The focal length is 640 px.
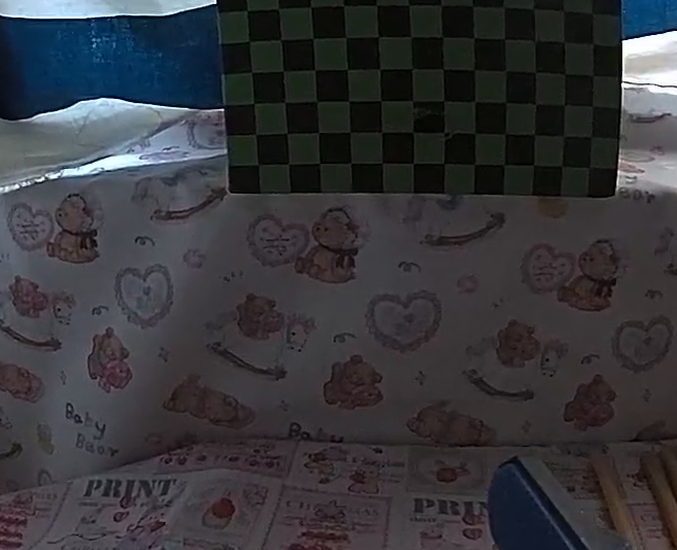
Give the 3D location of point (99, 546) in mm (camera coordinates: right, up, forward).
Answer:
(-112, -134, 272)

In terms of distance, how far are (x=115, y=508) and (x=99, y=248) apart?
0.137 meters

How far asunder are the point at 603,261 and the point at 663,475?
12.1cm

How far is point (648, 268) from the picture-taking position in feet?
0.974

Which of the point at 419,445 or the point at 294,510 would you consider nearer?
the point at 294,510

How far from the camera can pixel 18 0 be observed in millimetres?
276

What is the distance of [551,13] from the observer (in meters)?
0.238

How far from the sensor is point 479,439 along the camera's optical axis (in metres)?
0.334

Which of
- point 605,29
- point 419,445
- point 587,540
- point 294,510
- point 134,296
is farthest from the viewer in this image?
point 419,445

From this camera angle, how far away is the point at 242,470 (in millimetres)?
308

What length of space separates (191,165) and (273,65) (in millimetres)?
78

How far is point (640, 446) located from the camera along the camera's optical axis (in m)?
0.325

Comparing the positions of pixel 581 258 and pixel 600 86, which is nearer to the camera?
pixel 600 86

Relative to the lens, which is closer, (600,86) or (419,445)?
(600,86)

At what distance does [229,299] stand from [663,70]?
0.321m

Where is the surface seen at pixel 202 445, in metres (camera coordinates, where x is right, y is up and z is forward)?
(-0.072, -0.093, 0.328)

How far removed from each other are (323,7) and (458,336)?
0.167 meters

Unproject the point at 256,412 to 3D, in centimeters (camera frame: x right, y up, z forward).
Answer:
(-4.3, -7.4, 33.2)

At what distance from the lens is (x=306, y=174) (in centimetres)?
26.9

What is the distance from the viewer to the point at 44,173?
312mm

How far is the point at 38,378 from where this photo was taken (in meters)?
0.336

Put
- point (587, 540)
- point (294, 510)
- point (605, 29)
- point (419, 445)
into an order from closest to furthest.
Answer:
point (587, 540) < point (605, 29) < point (294, 510) < point (419, 445)

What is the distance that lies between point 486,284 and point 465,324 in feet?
0.076
